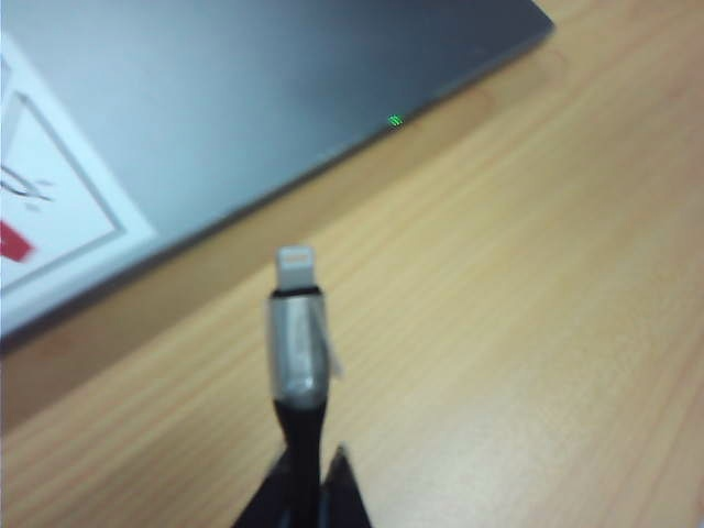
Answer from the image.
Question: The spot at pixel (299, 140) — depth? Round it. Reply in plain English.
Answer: It's about 0.18m away.

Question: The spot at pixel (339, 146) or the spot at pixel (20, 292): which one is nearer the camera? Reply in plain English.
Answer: That's the spot at pixel (20, 292).

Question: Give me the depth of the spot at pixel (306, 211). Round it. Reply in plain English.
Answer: Depth: 0.19m.

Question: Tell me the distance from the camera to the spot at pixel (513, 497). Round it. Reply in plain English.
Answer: Roughly 0.17m from the viewpoint.

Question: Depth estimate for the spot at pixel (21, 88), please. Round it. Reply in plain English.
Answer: Its depth is about 0.16m.

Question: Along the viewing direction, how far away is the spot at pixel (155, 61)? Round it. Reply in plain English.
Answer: Around 0.18m.

